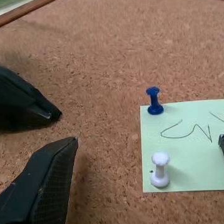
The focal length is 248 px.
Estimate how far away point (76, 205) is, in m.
0.097
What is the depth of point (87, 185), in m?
0.103
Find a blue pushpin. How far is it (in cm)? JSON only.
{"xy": [154, 101], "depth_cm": 12.1}
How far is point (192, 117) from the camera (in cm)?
12.2
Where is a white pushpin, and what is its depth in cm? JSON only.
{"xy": [160, 169], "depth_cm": 9.4}
